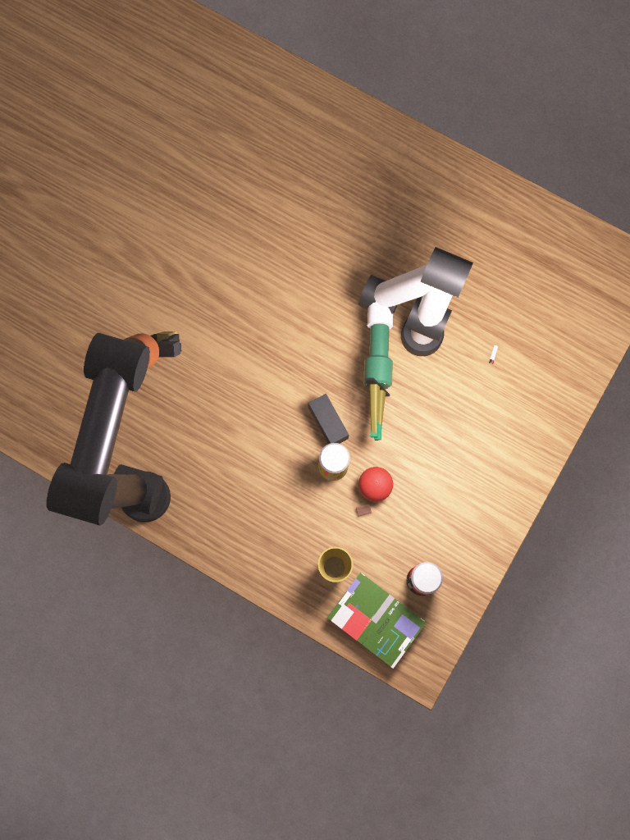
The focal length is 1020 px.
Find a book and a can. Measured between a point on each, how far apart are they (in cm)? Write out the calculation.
Book: pixel (376, 620), depth ≈ 218.9 cm
Can: pixel (424, 578), depth ≈ 212.1 cm
Gap across the image ≈ 13.8 cm
Depth gap = 218.9 - 212.1 = 6.8 cm
Straight-line distance = √(gap across the image² + depth gap²) = √(13.8² + 6.8²) = 15.4 cm
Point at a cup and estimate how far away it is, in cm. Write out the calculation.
Position in the image: (335, 564)
Edge pixels: (318, 564), (352, 564)
Apparent size = 352 - 318 = 34 px
Actual size ≈ 7.5 cm
Distance = focal length · actual size / apparent size = 1020 · 7.5 / 34 = 225.0 cm
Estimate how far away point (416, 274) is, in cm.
205.9
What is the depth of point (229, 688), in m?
2.853
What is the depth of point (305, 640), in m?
2.880
